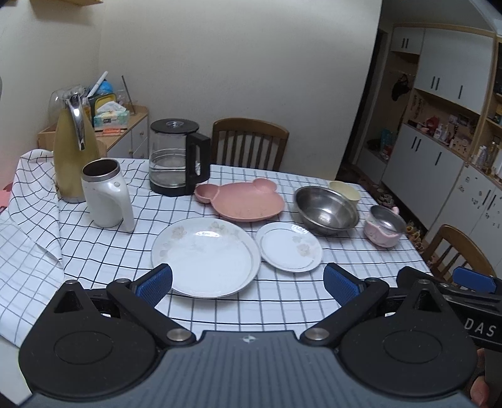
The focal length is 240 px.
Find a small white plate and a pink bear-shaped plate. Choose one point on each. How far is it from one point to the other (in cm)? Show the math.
Small white plate: pixel (289, 246), depth ≈ 51.2 cm
Pink bear-shaped plate: pixel (245, 201), depth ≈ 62.7 cm
Offset across the image ≈ 14.3 cm
Depth offset = 62.7 - 51.2 = 11.5 cm
Distance = √(offset across the image² + depth offset²) = √(14.3² + 11.5²) = 18.4 cm
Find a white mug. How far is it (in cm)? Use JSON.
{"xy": [106, 196], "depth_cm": 39.4}
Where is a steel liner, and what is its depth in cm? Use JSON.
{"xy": [384, 226], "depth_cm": 52.0}
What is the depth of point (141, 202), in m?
0.544
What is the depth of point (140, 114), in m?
1.128
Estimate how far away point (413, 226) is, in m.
2.037
